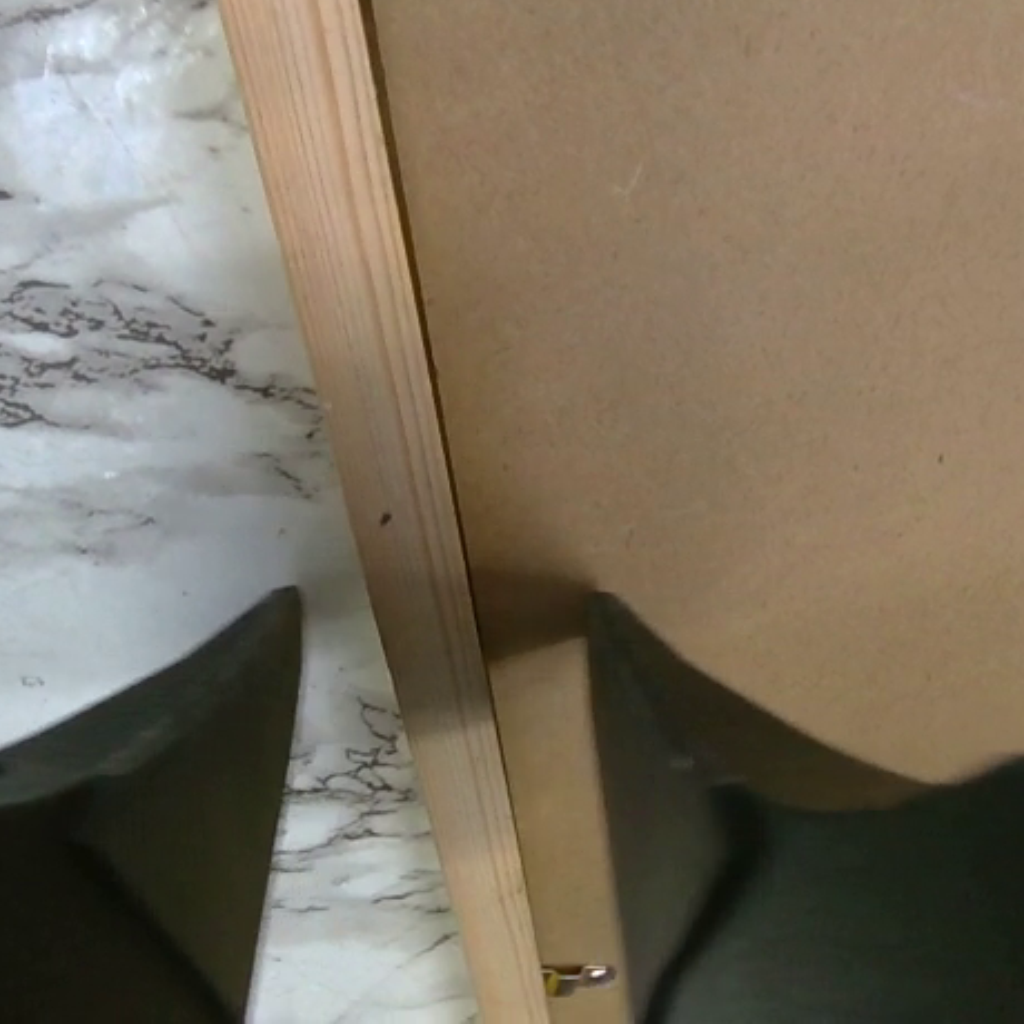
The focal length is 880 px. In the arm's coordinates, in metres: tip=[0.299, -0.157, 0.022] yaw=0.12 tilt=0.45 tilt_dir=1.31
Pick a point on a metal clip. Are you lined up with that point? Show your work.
Metal clip: at (573, 978)
Spot straight below the gripper: (444, 610)
Error right in the picture ≈ 0.028 m
Error up in the picture ≈ -0.108 m
Picture right, in the arm's axes = (cos(yaw), sin(yaw)) = (cos(0.12), sin(0.12)) = (0.993, 0.120)
Picture up, in the arm's axes = (-sin(yaw), cos(yaw)) = (-0.120, 0.993)
Move = error right × picture right + error up × picture up = 0.028 × (0.993, 0.120) + (-0.108) × (-0.120, 0.993) = (0.041, -0.104) m
New position = tip + move = (0.299, -0.157) + (0.041, -0.104) = (0.340, -0.261) m
Distance to move = √(0.041² + (-0.104)²) = 0.112 m
Lined up (within 0.02 m)? 0.112 ≥ 0.02, so no
